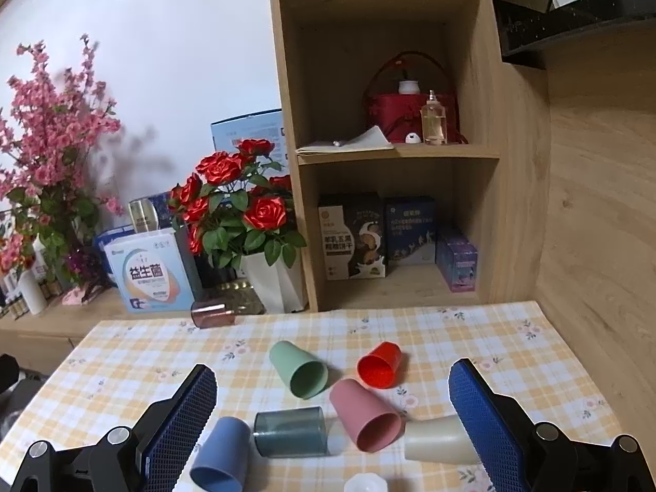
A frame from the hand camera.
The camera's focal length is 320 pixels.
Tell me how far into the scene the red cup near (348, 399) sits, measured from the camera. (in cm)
42.3 cm
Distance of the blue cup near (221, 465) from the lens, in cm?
32.4 cm
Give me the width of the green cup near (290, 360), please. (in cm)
6.3 cm
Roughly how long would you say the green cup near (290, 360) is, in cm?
11.3 cm
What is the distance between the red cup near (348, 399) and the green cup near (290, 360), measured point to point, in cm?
12.5 cm
